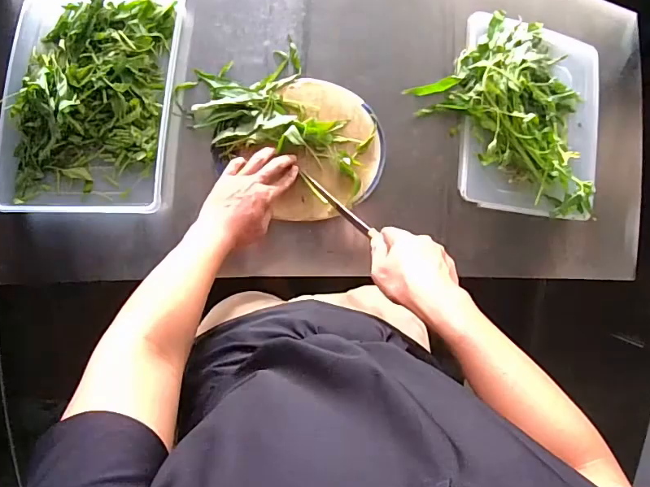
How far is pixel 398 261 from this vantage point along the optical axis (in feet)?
1.915

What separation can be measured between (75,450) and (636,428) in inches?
43.64

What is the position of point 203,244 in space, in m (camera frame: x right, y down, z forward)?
(-0.143, -0.002, 0.579)

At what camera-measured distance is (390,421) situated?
0.315m

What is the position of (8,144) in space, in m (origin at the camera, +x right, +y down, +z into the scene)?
(-0.497, -0.172, 0.664)

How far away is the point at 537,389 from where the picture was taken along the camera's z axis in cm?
45.5

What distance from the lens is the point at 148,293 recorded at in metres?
0.467

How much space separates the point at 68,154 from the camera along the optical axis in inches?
27.59

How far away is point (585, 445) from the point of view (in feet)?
1.352

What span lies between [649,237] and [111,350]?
102.9 centimetres

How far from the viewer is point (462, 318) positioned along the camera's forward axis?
514mm

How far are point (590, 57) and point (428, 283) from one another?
633 millimetres

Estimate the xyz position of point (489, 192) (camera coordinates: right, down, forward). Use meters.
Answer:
(0.275, -0.092, 0.815)

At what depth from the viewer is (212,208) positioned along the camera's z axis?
66.9cm

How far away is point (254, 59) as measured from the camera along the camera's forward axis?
74.8 cm
